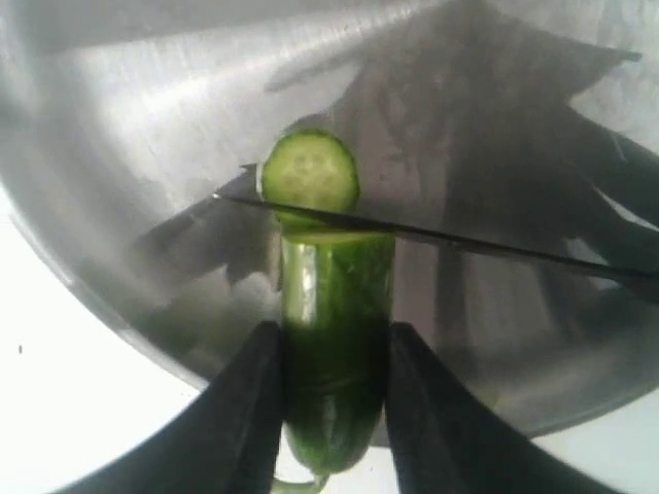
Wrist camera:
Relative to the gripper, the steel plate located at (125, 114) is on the left.
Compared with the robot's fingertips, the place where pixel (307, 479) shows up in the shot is lower.
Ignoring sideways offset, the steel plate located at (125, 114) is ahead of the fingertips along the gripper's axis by 27 millimetres.
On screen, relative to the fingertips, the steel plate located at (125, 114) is higher.
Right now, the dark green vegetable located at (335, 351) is 19 millimetres from the gripper tips.
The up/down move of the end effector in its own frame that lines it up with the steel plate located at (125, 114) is 53 millimetres up.
